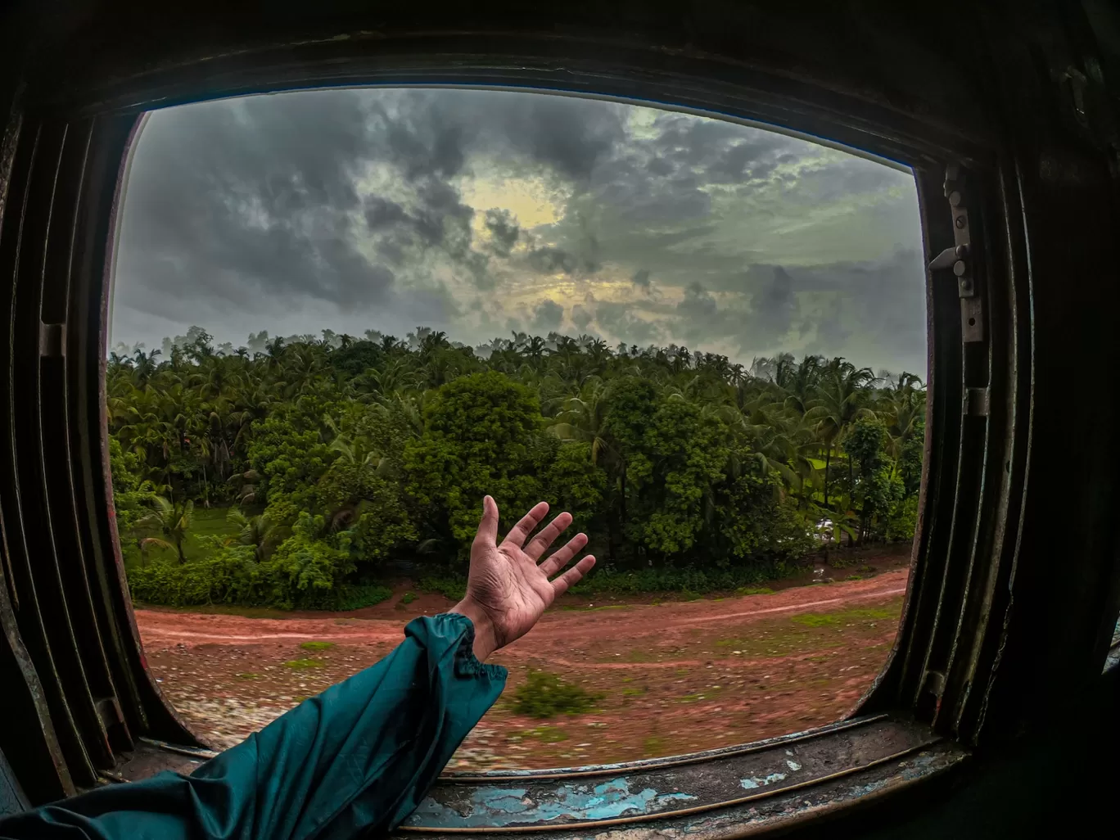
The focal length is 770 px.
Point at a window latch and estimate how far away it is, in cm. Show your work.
Location: (962, 258)
Endpoints: (951, 164), (971, 340)
Size in pixels = √((971 − 951)² + (340 − 164)²) = 177 px
True size ≈ 19.0 cm
Distance from the camera = focal length × true size / size in pixels = 770 × 19.0 / 177 = 82.7 cm
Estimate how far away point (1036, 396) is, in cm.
79.2
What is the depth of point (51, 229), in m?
0.792
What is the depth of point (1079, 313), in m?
0.787
